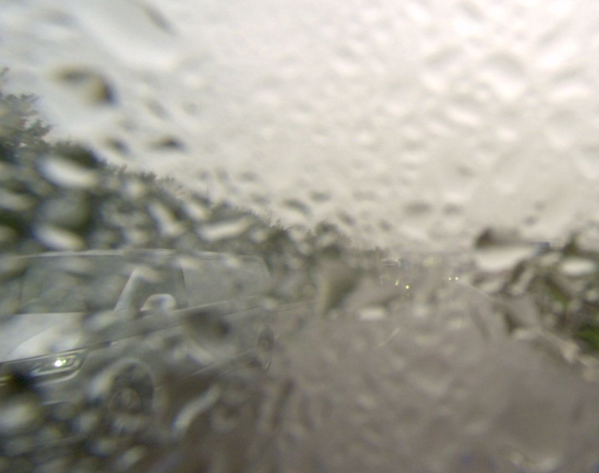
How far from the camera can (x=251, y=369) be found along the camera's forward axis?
780cm

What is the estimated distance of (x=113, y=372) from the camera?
5.01m

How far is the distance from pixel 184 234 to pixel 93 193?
32.3ft

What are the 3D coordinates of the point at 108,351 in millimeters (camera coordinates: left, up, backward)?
(1569, -1051, -5055)

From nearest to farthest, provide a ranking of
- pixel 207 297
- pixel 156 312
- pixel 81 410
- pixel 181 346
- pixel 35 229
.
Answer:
pixel 81 410 < pixel 156 312 < pixel 181 346 < pixel 207 297 < pixel 35 229

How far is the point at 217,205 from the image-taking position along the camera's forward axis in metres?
48.1

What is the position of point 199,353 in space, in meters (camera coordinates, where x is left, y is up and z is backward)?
(1.05, -1.39, -6.28)

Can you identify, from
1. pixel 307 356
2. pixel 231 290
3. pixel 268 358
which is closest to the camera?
pixel 231 290

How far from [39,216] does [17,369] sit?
26276mm

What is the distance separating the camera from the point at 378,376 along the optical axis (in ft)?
25.7

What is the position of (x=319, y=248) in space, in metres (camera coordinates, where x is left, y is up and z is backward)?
(-3.62, -1.82, -73.50)

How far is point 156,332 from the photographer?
5678mm

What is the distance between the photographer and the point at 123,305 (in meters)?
6.54

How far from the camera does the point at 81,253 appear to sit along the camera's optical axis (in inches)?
1265

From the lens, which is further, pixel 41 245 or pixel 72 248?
pixel 72 248

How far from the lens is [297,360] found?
9.00m

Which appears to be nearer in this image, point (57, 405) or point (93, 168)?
point (57, 405)

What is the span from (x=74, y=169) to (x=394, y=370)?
2884cm

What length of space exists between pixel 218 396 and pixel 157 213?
1259 inches

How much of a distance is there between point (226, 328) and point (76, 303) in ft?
5.35

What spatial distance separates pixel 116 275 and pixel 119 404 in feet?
5.04

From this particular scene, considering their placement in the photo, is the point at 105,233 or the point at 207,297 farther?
the point at 105,233

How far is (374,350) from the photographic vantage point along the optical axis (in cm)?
1091
